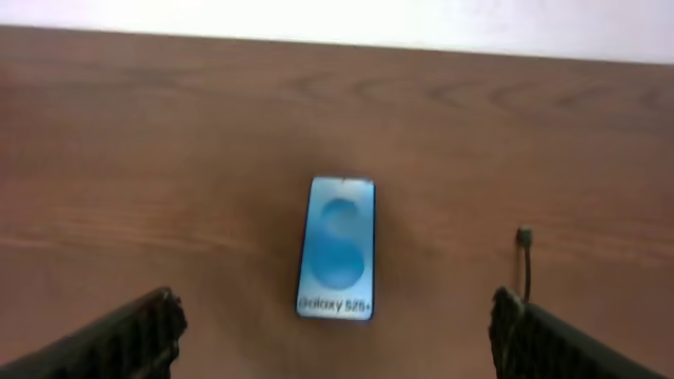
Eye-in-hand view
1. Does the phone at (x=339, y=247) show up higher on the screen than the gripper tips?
yes
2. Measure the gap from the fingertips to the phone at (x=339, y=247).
around 25.6 cm
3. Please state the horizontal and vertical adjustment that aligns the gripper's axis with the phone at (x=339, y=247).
0.1 cm to the right, 13.5 cm down
